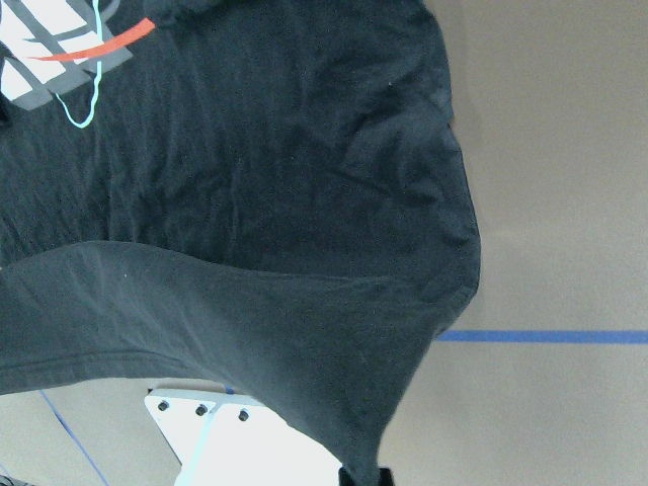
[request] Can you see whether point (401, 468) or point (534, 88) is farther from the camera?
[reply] point (401, 468)
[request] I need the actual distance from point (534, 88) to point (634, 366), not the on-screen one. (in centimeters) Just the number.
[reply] 18.8
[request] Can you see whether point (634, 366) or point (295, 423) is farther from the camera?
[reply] point (634, 366)
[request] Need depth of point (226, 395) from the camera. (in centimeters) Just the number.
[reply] 50.0
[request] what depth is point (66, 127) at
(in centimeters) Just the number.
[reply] 39.9
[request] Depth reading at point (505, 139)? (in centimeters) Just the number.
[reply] 26.2
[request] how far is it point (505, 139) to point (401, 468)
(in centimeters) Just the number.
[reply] 32.6
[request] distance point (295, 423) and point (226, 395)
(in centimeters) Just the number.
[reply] 32.3
